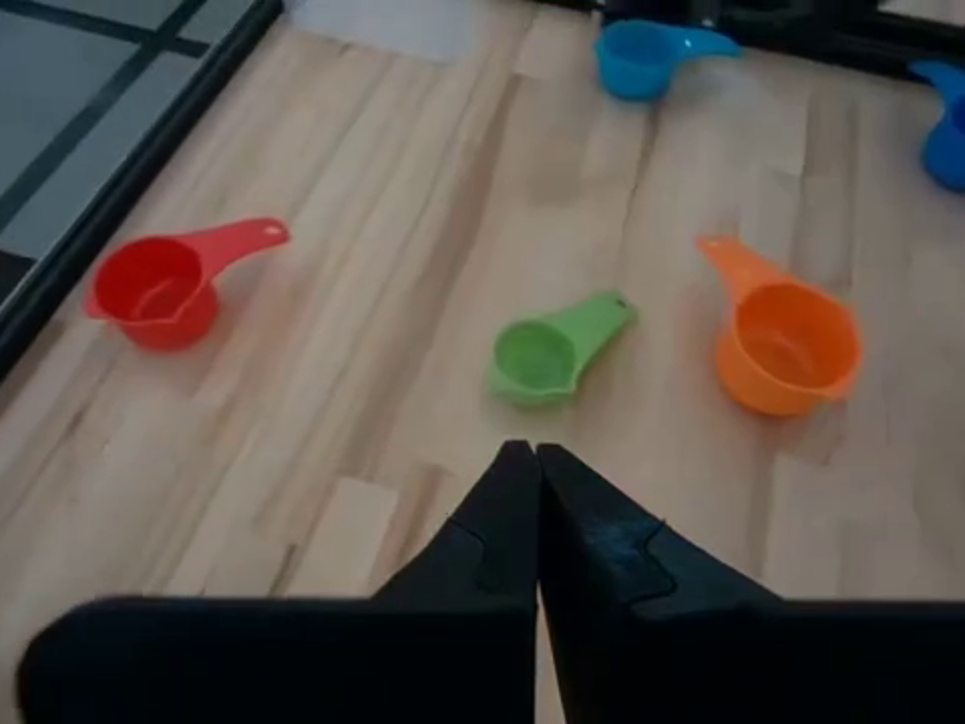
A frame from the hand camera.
| depth reading for the green cup | 17.8 inches |
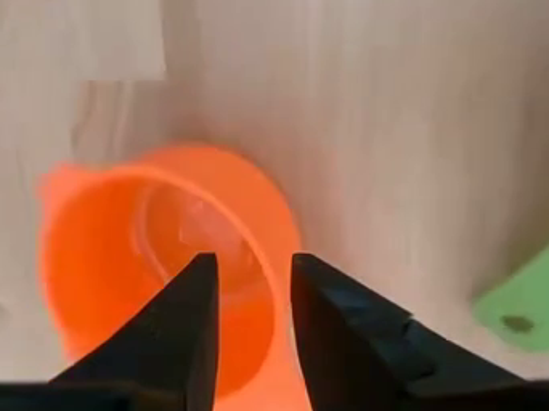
| depth reading for the orange measuring cup | 8.0 inches |
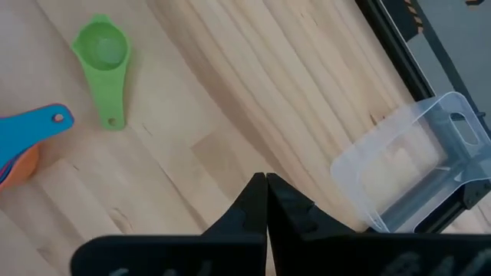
| depth reading for the green measuring cup | 12.2 inches |
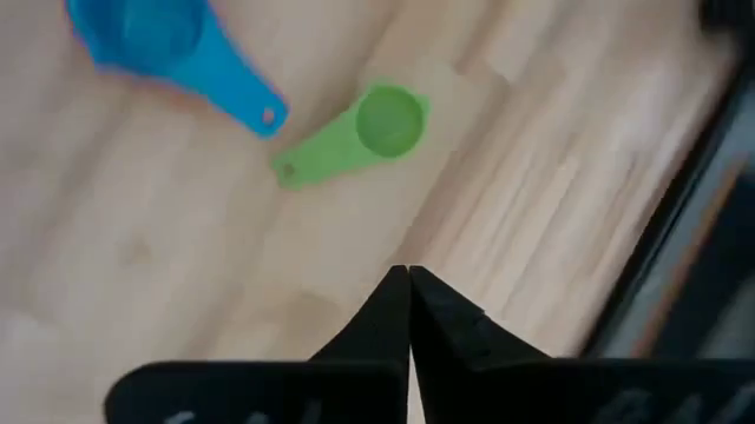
| depth reading for the green cup | 12.6 inches |
